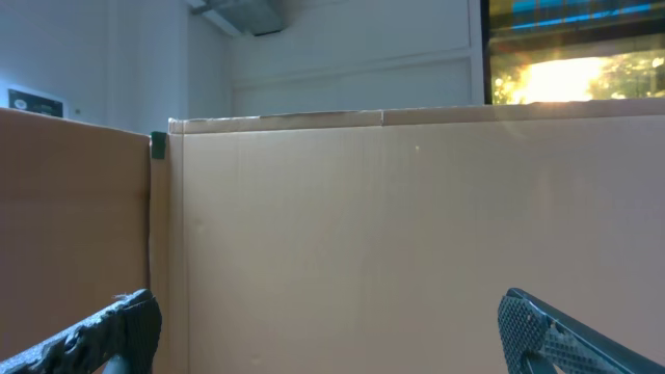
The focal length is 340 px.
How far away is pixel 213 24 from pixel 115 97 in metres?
0.936

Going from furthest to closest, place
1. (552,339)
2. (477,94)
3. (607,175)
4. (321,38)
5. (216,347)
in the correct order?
(321,38) → (477,94) → (216,347) → (607,175) → (552,339)

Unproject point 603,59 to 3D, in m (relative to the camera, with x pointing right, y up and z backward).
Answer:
(1.639, 0.778, -2.025)

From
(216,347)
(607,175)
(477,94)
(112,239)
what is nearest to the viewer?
(607,175)

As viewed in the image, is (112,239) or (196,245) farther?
(196,245)

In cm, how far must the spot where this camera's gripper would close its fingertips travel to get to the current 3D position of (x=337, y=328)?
68.9

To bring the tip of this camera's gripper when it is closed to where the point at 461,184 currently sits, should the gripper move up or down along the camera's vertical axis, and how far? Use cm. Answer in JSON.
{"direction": "up", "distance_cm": 4.0}

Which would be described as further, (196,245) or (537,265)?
(196,245)

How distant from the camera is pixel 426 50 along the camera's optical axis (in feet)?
7.199

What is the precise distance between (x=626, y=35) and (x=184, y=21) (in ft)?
9.252

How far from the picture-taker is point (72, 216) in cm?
61.4

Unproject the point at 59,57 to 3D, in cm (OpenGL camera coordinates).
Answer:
(-166.8, 79.3, -203.3)

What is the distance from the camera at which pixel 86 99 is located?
7.084 feet

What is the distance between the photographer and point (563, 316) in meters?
0.075

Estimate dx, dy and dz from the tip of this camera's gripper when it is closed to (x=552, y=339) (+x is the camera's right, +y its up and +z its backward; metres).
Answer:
(0.049, 0.001, 0.023)

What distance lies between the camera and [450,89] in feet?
7.012

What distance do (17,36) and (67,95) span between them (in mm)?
351

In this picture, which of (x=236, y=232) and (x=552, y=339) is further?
(x=236, y=232)

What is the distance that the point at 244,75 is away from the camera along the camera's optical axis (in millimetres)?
2796

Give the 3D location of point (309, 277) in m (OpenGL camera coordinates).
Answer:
(-0.053, -0.199, -0.744)

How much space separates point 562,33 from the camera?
2.068 m

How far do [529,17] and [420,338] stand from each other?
2.253 meters

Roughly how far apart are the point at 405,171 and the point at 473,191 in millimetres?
136

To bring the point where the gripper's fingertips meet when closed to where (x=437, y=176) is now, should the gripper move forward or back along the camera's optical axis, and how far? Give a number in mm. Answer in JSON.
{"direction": "forward", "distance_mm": 581}

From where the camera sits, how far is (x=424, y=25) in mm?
2195

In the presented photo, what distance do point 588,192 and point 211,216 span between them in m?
0.783

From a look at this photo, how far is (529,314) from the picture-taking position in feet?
0.266
